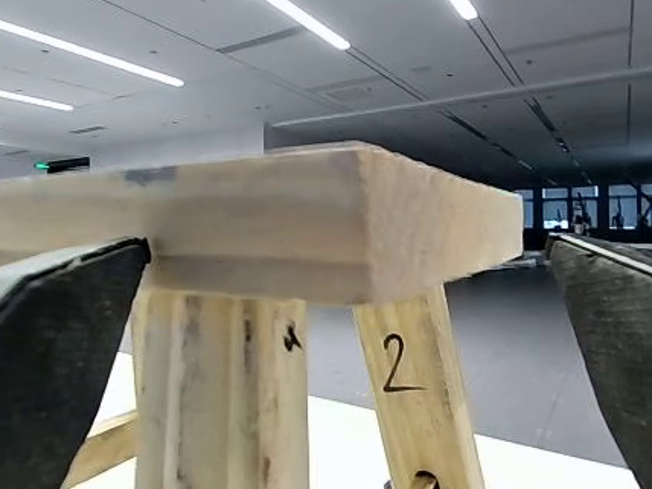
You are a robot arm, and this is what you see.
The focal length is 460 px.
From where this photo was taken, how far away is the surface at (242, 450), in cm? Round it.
I'd say 11 centimeters.
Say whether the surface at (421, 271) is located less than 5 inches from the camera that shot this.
yes
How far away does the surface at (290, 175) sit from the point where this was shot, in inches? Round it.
Maybe 3 inches.
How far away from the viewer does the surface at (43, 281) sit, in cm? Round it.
7 centimeters from the camera.
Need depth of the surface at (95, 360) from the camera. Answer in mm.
About 81 millimeters.
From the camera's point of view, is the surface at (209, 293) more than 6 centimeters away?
yes
